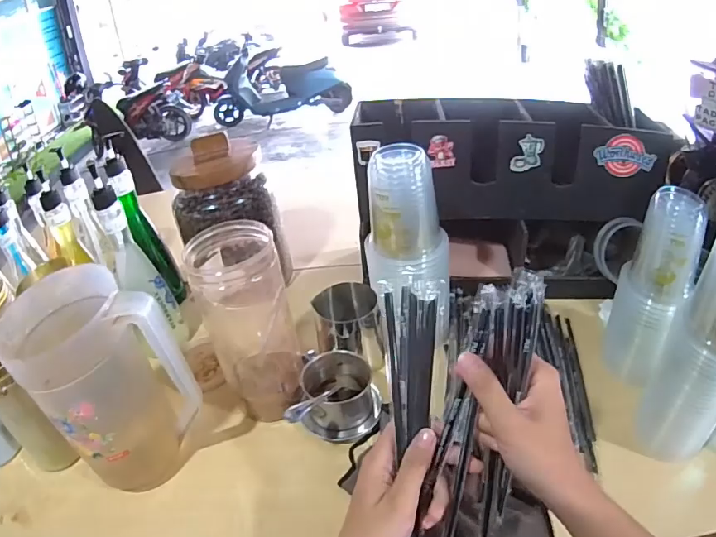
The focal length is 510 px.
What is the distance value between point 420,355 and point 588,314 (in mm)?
392

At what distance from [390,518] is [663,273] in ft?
1.178

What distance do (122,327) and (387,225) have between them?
11.07 inches

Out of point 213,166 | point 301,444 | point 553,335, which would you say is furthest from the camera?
point 213,166

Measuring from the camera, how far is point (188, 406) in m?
0.465

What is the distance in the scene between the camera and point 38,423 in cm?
46.0

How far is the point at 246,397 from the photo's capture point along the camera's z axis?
52.0 cm

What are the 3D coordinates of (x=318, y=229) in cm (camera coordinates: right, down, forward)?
(-6.8, -6.8, 87.9)

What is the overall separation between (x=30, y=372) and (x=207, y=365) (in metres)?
0.284

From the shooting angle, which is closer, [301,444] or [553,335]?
[301,444]

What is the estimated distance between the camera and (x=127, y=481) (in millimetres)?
488

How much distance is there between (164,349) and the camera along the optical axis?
16.08 inches

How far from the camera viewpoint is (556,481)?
0.275 m

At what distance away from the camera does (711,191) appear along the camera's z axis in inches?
21.14

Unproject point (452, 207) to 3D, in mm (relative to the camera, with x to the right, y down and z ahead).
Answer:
(119, -80, 646)

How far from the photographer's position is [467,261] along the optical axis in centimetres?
69.0

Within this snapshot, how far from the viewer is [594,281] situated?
0.645m

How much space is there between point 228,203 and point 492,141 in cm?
33.7

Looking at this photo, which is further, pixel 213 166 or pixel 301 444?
pixel 213 166

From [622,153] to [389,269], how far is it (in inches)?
13.11

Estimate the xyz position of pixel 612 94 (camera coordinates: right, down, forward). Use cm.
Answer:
(32.1, -24.0, 57.6)

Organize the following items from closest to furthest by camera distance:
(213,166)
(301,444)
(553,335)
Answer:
(301,444)
(553,335)
(213,166)
